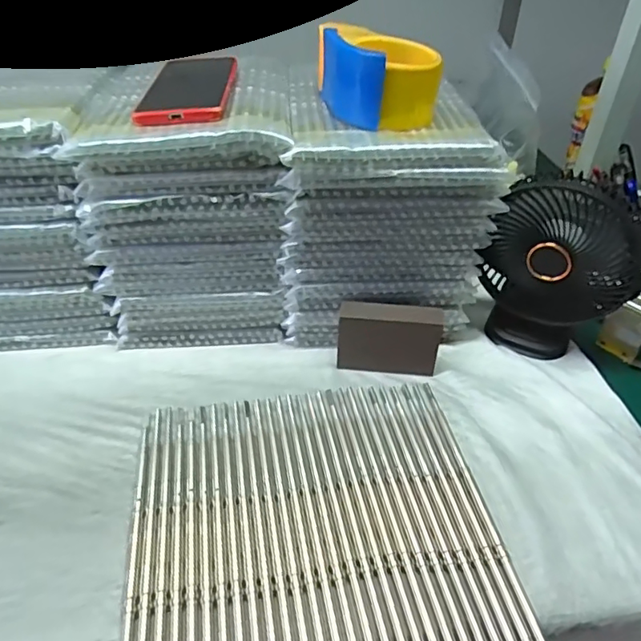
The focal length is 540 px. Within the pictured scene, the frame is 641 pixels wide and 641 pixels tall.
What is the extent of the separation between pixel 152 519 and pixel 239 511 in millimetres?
65

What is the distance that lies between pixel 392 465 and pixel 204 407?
0.586 feet

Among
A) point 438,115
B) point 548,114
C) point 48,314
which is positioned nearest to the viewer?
point 438,115

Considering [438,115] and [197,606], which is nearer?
[197,606]

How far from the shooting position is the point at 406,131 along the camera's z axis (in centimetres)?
46.0

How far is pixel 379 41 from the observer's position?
18.76 inches

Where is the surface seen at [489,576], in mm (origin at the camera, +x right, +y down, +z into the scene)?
(117, 178, 374)

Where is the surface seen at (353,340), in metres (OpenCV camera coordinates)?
(0.032, 0.019, 0.526)

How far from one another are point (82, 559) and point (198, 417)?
5.80 inches

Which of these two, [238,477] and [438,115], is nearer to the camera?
[238,477]

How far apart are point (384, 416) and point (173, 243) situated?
0.25 meters

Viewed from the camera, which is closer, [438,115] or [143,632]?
[143,632]

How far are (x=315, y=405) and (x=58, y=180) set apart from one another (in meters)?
0.31

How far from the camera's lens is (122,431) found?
18.76 inches

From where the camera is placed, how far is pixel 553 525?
411mm

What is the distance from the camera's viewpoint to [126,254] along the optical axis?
50.5 centimetres

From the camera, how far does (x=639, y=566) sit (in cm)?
38.8

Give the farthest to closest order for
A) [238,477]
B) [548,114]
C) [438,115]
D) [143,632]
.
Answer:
[548,114], [438,115], [238,477], [143,632]

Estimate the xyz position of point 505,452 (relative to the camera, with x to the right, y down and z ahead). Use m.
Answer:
(0.160, 0.114, 0.467)

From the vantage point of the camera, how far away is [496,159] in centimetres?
44.3

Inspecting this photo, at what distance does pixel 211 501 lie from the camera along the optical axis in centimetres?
41.6

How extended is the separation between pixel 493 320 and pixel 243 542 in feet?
1.18

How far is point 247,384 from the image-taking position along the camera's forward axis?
0.53 m
